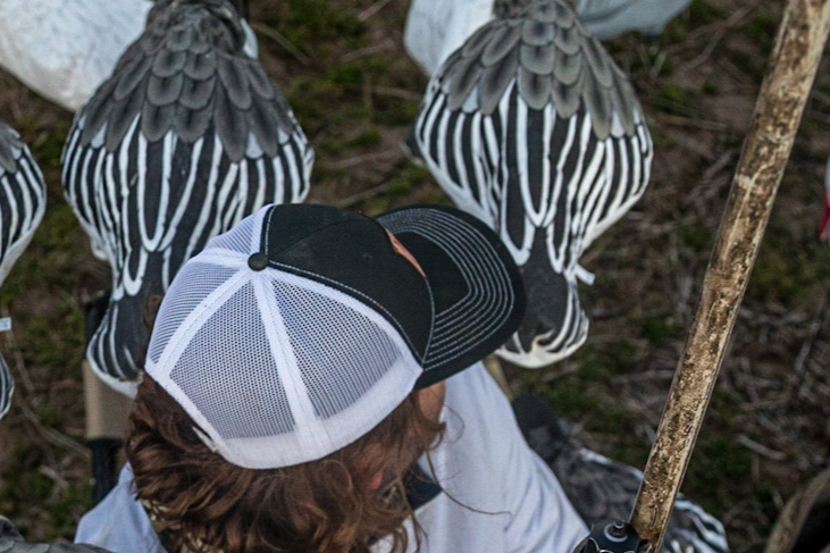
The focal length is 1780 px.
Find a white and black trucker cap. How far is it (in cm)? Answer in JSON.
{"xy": [326, 323], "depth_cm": 127.4}
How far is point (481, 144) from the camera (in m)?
1.779
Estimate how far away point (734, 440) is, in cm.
251.9
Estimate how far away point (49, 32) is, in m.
2.115
